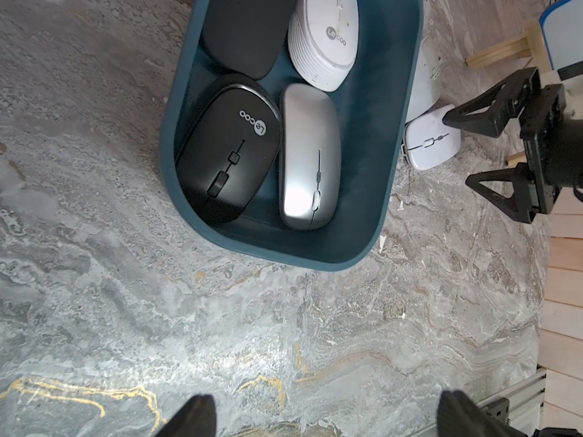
> how far from the matt black mouse at pixel (248,2) are the gripper tips right now
(A) 228mm (B) 530mm (C) 347mm
(A) 228mm
> With depth held fixed, what translation aligns the gripper with the ribbed white mouse at pixel (323,23)?
(A) 3mm left, 104mm up (B) 3mm left, 104mm down
(A) 3mm left, 104mm up
> how much do i slide the jaws over and up or down so they're lined up on the silver mouse at pixel (308,157)
I need it in millimetres.
14mm left, 18mm up.
> What left-right and up-down translation of the end effector aligns it with the logo, leaving depth alone?
(A) 44mm right, 43mm down (B) 44mm left, 43mm up (C) 44mm left, 43mm down (D) 44mm right, 43mm up
(B) 44mm left, 43mm up
> What depth would a depth sensor at the camera report for the ribbed white mouse at pixel (323,23)?
(A) 241mm (B) 432mm (C) 1388mm (D) 774mm
(A) 241mm
